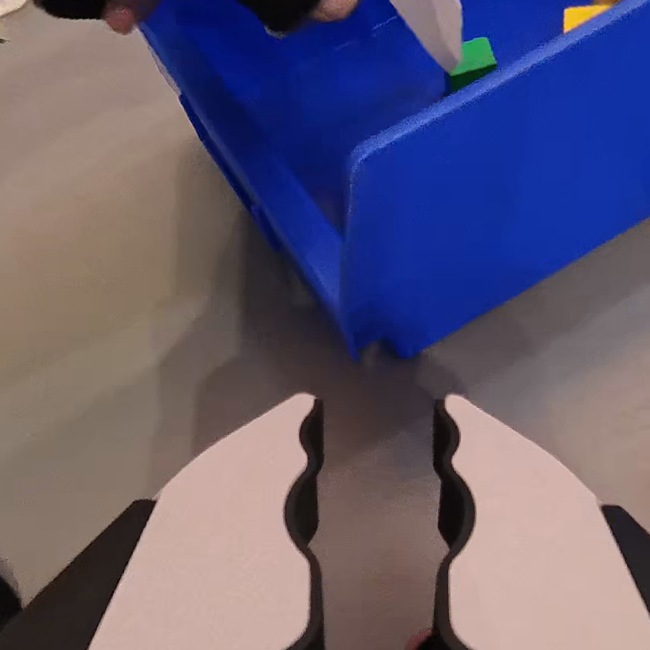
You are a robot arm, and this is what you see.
(1) How far are the spot at (200, 29) and the spot at (473, 626) from each other? [cm] Roughly is fine. Reply in plain English.
Solution: 30 centimetres or so.
(2) Which of the spot at (473, 626) and the spot at (467, 366) is at the front, depth-wise? Reply in plain English.
Solution: Should be the spot at (473, 626).
(3) How much farther than the spot at (49, 557) is the spot at (200, 29) from the camera? [cm] Roughly is fine. Reply in plain English.
Solution: About 9 centimetres.
